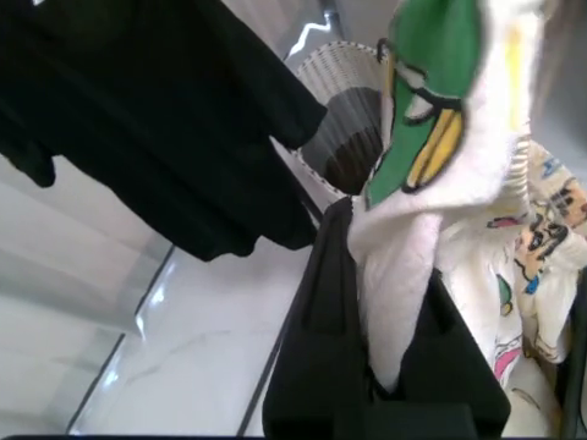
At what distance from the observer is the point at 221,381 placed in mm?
1235

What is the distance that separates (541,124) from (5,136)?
4.444ft

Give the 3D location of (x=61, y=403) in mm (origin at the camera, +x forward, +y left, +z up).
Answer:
(1302, 726, -581)

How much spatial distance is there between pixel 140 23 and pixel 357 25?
4.631 ft

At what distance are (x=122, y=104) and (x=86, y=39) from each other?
0.100 metres

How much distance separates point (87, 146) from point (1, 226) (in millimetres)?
627

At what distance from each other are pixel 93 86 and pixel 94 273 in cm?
93.6

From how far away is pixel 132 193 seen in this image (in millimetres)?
749

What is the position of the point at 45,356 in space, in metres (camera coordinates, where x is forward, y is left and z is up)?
(1.225, 0.727, -0.403)

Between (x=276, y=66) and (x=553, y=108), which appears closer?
(x=276, y=66)

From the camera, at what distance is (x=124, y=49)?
51.5 cm

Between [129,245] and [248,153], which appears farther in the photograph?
[129,245]

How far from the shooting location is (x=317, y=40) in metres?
1.880

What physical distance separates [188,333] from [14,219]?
1.979 ft

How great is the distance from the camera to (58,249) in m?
1.222

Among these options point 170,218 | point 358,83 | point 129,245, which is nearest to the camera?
point 170,218

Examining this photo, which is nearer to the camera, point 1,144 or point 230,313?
point 1,144

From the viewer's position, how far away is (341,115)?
1.251 m

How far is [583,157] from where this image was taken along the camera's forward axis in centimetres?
109.4

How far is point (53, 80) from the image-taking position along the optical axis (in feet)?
1.807

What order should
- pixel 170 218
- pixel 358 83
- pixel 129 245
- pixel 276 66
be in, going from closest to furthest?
pixel 276 66
pixel 170 218
pixel 358 83
pixel 129 245

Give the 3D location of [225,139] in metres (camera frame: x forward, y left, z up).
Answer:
(0.645, 0.106, 0.128)

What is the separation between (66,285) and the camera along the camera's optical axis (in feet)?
4.118
